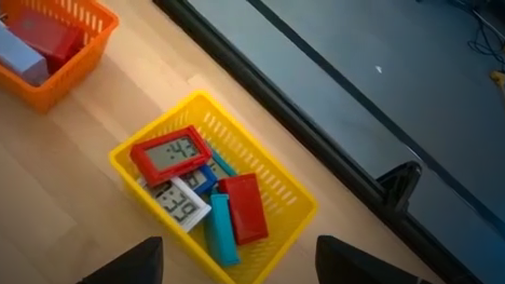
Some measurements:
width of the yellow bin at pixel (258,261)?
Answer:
15.3 cm.
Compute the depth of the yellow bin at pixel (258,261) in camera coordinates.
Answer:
29.7 cm.
